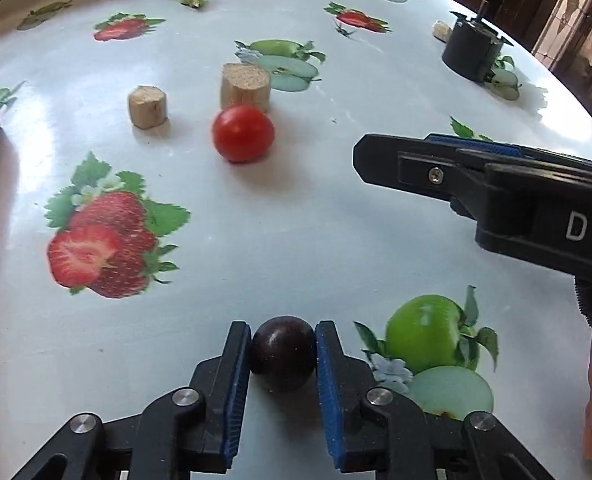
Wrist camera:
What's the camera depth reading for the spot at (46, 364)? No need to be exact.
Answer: Around 11 cm.
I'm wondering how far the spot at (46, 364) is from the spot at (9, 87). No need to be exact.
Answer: Estimated: 26 cm.
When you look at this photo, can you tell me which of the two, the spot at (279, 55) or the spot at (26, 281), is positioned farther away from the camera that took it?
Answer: It's the spot at (279, 55).
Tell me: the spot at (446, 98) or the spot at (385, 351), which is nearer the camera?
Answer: The spot at (385, 351) is the nearer one.
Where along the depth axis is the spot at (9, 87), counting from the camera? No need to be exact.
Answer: Somewhere near 20 cm.
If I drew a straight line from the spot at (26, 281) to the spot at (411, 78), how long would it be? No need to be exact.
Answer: Approximately 33 cm.
